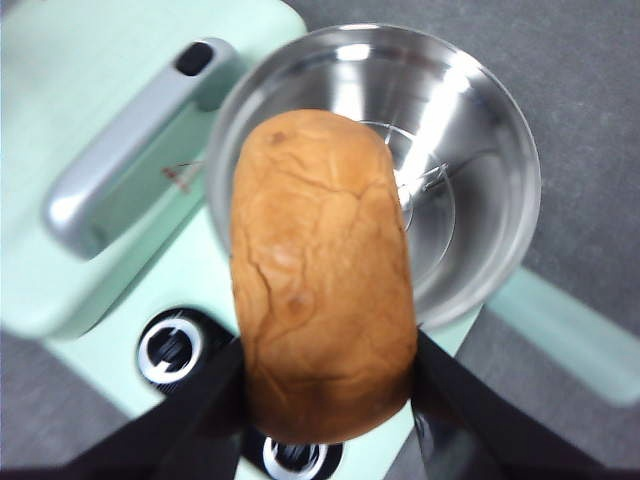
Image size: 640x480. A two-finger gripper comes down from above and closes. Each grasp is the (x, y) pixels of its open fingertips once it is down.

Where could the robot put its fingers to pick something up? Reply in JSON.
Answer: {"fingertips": [[165, 410], [190, 290]]}

